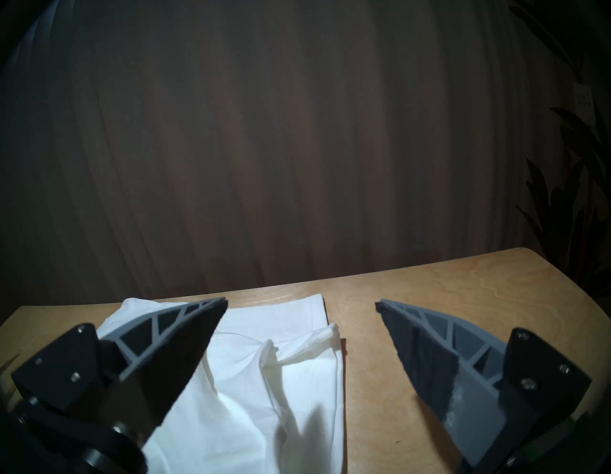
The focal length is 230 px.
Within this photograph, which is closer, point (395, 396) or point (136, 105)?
point (395, 396)

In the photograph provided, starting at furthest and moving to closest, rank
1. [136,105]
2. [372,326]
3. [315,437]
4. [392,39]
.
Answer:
[136,105]
[392,39]
[372,326]
[315,437]

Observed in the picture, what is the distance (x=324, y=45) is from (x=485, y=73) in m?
0.532

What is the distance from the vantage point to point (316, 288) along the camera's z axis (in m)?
0.339

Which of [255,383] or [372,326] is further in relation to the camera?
[372,326]

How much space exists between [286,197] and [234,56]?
0.474 m

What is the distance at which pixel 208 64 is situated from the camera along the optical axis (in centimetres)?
65.8

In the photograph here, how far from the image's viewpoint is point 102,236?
946 millimetres

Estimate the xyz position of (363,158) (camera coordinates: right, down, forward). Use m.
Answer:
(0.202, -0.250, 0.744)

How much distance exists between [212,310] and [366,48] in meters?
0.819

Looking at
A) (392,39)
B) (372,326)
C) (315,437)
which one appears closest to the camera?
(315,437)

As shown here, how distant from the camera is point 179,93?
0.693m

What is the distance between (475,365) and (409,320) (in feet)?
0.091

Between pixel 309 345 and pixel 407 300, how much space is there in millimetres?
138

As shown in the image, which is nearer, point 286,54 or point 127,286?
point 286,54

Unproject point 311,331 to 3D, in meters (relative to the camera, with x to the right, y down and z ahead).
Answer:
(0.010, 0.110, 0.262)

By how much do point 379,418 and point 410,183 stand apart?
74.8cm

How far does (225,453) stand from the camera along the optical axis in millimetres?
138

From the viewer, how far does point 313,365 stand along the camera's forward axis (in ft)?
0.717

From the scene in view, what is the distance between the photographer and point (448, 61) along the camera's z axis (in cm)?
60.7

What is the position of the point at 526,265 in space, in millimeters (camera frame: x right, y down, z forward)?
(318, 43, 277)

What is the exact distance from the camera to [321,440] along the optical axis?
0.508 ft

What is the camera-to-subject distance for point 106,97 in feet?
2.328
